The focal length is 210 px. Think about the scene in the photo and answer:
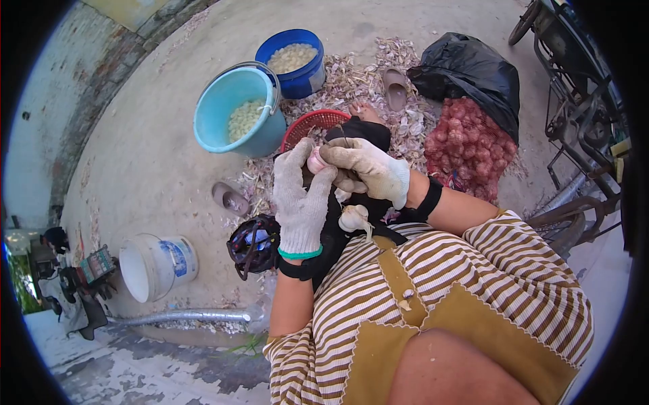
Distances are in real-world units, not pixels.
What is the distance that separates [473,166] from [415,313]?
718 millimetres

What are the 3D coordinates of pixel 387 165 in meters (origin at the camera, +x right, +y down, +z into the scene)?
(0.089, -0.052, 0.261)

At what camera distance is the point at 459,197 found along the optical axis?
0.833 feet

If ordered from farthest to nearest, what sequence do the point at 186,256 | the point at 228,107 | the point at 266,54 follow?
the point at 186,256 > the point at 228,107 > the point at 266,54

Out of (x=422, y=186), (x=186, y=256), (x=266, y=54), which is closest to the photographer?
(x=422, y=186)

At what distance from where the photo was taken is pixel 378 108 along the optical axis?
796mm

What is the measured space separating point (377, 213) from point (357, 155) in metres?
0.168

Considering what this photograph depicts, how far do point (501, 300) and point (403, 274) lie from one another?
0.389ft

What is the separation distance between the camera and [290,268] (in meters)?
0.289

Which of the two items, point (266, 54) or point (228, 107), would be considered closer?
point (266, 54)

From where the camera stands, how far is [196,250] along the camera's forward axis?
3.049 ft

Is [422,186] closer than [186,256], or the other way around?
[422,186]

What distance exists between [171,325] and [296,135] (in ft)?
4.736

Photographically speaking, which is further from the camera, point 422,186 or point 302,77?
point 302,77

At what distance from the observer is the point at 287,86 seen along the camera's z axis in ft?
2.324

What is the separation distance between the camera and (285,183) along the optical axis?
0.826 ft

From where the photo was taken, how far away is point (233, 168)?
0.904 m

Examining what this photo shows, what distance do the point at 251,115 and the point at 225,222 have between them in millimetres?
501

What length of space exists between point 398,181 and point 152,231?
4.432 ft

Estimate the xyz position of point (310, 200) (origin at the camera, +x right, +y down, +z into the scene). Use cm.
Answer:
(-1.2, -0.5, 25.9)

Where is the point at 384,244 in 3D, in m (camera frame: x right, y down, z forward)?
(0.106, 0.064, 0.325)

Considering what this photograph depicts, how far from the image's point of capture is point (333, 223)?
0.400 metres

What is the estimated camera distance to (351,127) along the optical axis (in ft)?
1.515
